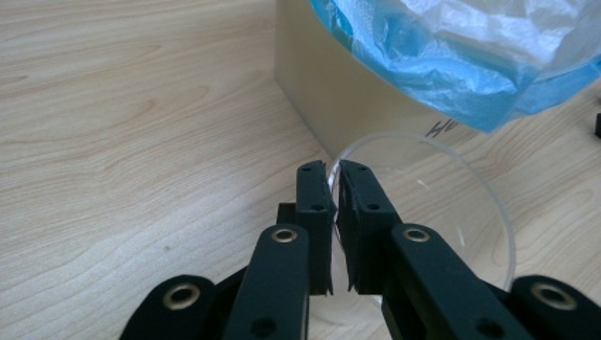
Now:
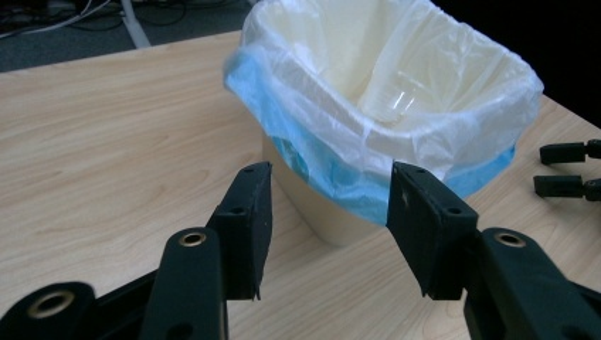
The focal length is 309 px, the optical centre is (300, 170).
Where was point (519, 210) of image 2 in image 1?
[576, 152]
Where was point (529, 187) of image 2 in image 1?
[588, 128]
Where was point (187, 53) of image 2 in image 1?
out of view
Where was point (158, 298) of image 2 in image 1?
on the gripper
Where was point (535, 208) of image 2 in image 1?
[593, 153]
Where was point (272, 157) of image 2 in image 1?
[287, 71]
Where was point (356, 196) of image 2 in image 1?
[423, 70]
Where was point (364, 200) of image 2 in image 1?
[435, 77]
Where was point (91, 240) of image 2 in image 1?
[62, 156]
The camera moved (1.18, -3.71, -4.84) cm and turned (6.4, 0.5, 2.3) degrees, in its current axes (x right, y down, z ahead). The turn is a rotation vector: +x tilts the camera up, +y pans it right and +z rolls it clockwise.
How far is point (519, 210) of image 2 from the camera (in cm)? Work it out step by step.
In image 1: (576, 152)
Lens distortion: small
With the camera's turn undone = (576, 152) rotated by (-6.4, -0.5, -2.3) degrees = (570, 176)
Disparity in x = 570 - 519 = 51 px
Pixels from centre = 570 - 300 = 270 px
Depth = (focal length * move right - pixels from centre * move ahead) / disparity = (309 * 1.18 - 270 * (-4.84)) / 51 = (364.62 - (-1306.8)) / 51 = 1671.42 / 51 = 32.8 cm
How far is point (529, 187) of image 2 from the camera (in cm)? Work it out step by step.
In image 1: (588, 128)
Lens distortion: small
With the camera's turn undone = (588, 128) rotated by (-6.4, -0.5, -2.3) degrees = (579, 152)
Disparity in x = 579 - 529 = 50 px
Pixels from centre = 579 - 300 = 279 px
Depth = (focal length * move right - pixels from centre * move ahead) / disparity = (309 * 1.18 - 279 * (-4.84)) / 50 = (364.62 - (-1350.36)) / 50 = 1714.98 / 50 = 34.3 cm
